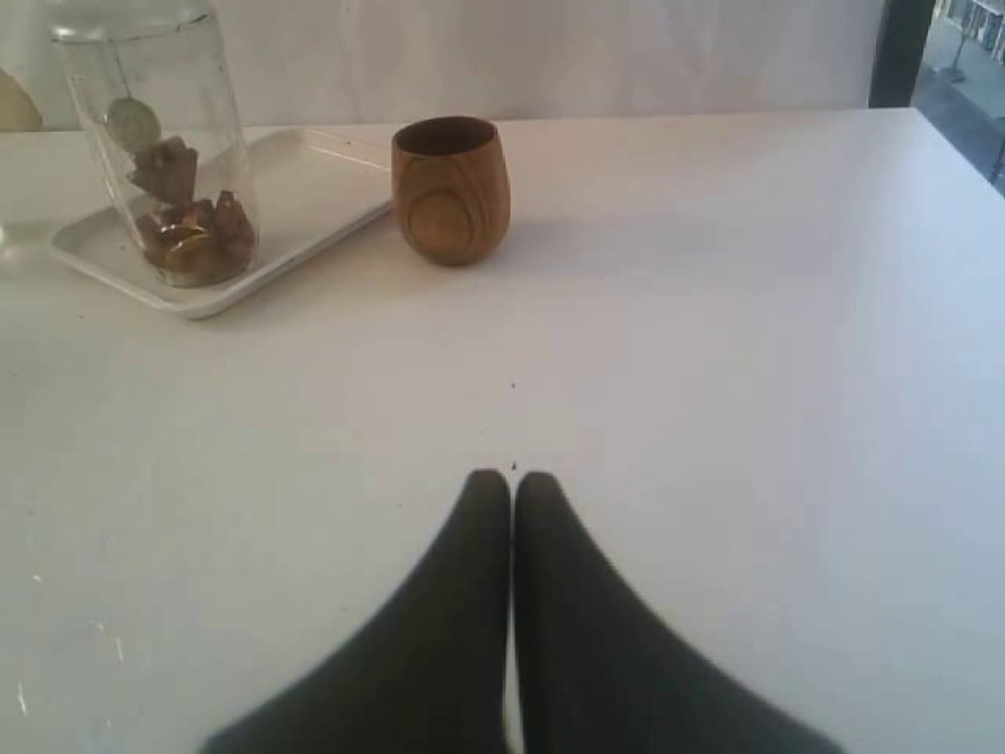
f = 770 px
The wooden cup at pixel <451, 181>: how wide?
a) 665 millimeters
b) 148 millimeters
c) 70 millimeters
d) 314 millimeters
c

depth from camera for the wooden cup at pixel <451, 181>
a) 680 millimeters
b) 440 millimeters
b

